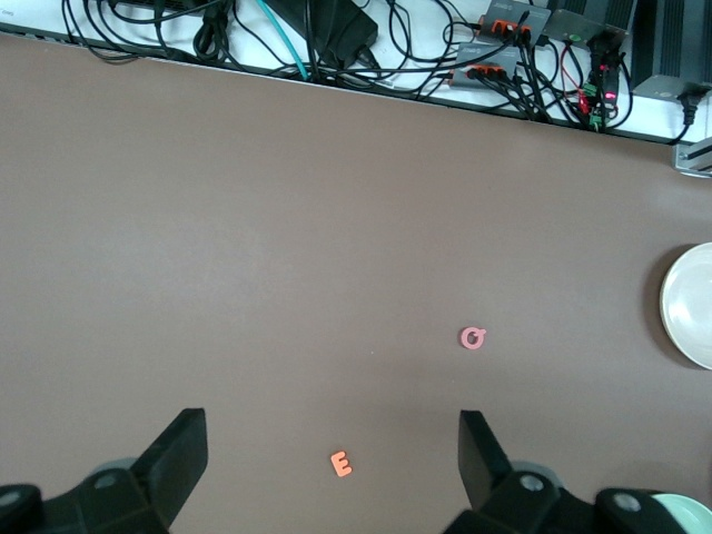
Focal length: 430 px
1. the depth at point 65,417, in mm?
It's roughly 588 mm from the lens.
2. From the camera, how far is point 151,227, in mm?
Point 151,227 sits about 621 mm away.
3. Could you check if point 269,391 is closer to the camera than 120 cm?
yep
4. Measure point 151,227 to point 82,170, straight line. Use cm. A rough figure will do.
About 13 cm apart.
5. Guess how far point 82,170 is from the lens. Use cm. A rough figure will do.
It's about 62 cm away.
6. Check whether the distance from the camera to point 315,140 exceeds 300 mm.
yep
